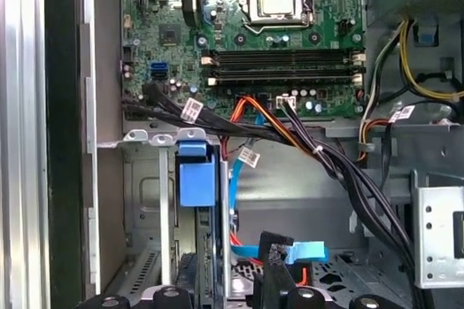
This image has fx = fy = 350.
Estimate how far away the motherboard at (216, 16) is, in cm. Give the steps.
Real span ≈ 24.2 cm
Edge pixels: (123, 16), (361, 16)
Apparent span = 361 - 123 = 238 px
Depth = focal length × real span / apparent span = 350 × 24.2 / 238 = 35.6 cm
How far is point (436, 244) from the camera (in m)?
0.21
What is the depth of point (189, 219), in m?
0.22
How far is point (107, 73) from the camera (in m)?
0.30
